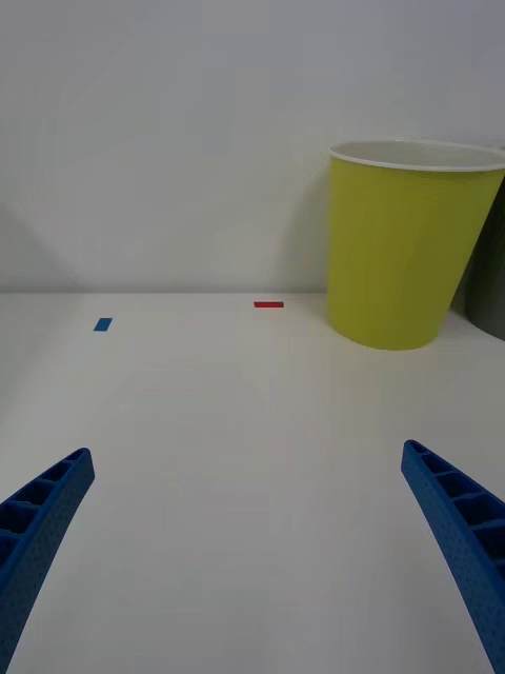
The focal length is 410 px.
the spot at pixel 137,86 z-depth = 52.4 centimetres
the spot at pixel 215,548 z-depth = 31.0 centimetres
the spot at pixel 354,387 z-depth = 47.8 centimetres
the light green bin at pixel 404,254 z-depth = 46.0 centimetres
